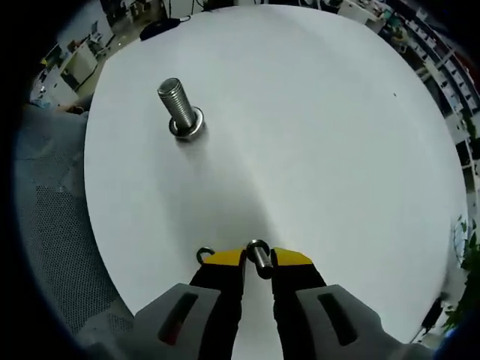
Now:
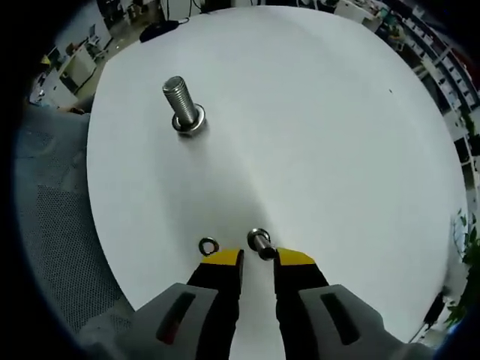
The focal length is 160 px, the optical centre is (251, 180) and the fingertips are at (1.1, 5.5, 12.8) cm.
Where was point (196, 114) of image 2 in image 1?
[194, 117]
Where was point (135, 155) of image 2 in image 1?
[132, 159]
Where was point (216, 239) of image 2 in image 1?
[213, 248]
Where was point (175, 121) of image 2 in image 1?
[173, 125]
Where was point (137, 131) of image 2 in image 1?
[135, 134]
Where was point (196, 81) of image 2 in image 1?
[195, 82]
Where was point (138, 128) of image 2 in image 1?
[136, 131]
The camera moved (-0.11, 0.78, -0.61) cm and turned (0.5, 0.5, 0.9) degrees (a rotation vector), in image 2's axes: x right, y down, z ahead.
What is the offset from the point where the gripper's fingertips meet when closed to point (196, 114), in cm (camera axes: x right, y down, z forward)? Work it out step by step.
In image 1: (194, 117)
Lens distortion: small
Corrected for the turn = (194, 117) rotated by (-0.5, -0.5, -0.9) degrees = (192, 119)
Disparity in y = 119 - 114 = 5 px, too small to triangulate
Depth by eye ≈ 14.0 cm
Right of the camera ≈ -5.5 cm
Down from the camera ≈ -6.5 cm
From the fingertips = (right, down, depth) - fingertips = (-5.5, -6.5, 14.0) - (1.1, 5.5, 12.8) = (-6.6, -12.0, 1.2) cm
Is that point where the fingertips would close? no
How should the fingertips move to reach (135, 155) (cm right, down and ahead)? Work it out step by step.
In image 1: (132, 159)
Lens distortion: too large to triangulate
Depth by eye ≈ 14.5 cm
Right of the camera ≈ -13.4 cm
Down from the camera ≈ -2.8 cm
From the fingertips = (right, down, depth) - fingertips = (-13.4, -2.8, 14.5) - (1.1, 5.5, 12.8) = (-14.5, -8.3, 1.7) cm
Is that point where the fingertips would close? no
